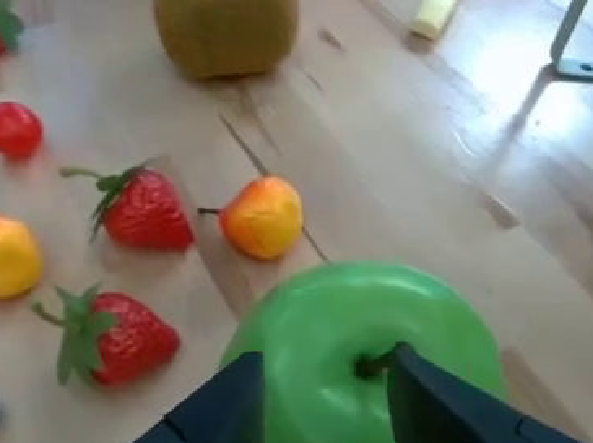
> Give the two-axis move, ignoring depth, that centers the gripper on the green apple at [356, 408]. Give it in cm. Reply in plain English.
Shift 0.5 cm right and 1.1 cm down.
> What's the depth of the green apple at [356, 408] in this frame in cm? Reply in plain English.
It's about 11.8 cm away.
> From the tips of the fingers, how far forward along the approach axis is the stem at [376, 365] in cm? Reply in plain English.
Around 1.2 cm to go.
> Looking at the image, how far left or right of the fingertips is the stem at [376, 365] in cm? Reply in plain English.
Roughly 1.0 cm right.
